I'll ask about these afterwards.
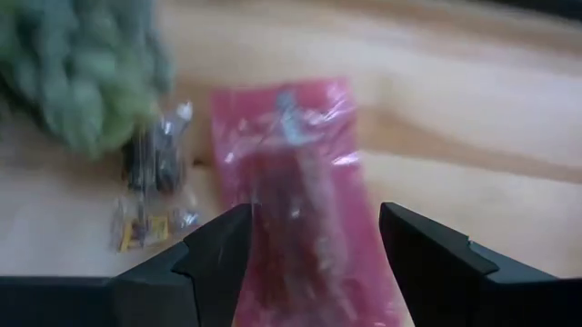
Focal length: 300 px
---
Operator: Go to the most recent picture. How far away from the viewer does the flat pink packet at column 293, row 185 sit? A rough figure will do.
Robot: 12 cm
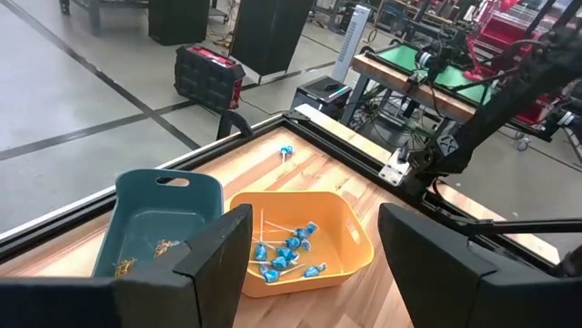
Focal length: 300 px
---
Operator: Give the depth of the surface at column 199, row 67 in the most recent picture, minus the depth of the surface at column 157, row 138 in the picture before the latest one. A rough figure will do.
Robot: 218 cm
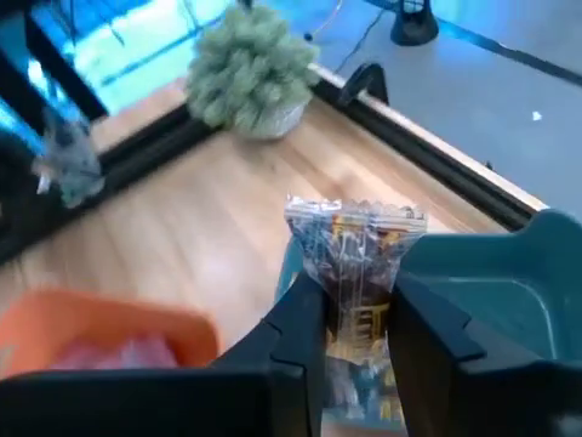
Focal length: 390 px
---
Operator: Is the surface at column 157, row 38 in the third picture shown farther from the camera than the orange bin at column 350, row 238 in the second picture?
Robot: yes
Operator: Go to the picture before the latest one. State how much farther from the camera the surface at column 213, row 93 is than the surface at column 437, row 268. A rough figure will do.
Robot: 228 cm
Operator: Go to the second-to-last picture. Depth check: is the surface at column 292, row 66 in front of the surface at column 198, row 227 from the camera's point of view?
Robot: no
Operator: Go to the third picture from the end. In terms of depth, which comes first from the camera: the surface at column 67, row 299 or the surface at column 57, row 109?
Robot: the surface at column 67, row 299
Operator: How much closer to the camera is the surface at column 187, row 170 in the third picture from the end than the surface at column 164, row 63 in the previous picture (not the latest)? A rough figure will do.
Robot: 274 cm
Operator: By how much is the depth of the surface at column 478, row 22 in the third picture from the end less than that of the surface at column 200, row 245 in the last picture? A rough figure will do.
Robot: 26 cm
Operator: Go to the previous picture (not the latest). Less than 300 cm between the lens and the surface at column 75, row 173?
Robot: yes
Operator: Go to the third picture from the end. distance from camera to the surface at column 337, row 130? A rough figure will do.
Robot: 13 cm
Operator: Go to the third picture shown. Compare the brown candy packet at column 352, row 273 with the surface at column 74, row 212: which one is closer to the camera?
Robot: the brown candy packet at column 352, row 273
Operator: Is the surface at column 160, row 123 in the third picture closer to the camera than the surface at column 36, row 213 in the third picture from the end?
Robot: no
